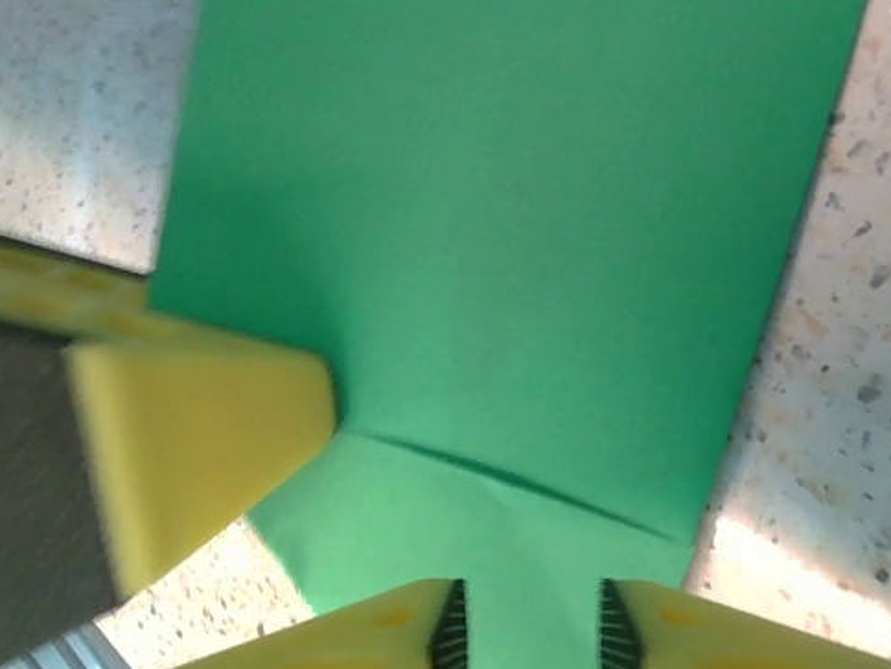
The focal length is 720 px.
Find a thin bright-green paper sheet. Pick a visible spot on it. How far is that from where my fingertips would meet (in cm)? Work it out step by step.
Where the fingertips would meet: pixel (534, 614), depth ≈ 9.3 cm
Thin bright-green paper sheet: pixel (497, 144), depth ≈ 11.2 cm
Ahead = object depth − fingertip depth = 11.2 − 9.3 = 1.9 cm
Right of the fingertips ≈ -0.5 cm
Down from the fingertips ≈ -6.6 cm
Straight-line distance = √(ahead² + right² + down²) = √(1.9² + (-0.5)² + (-6.6)²) = 6.9 cm
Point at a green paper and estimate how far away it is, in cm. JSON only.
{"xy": [400, 515], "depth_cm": 12.6}
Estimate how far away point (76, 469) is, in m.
0.09
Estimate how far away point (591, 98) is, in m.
0.11
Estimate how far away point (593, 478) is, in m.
0.12
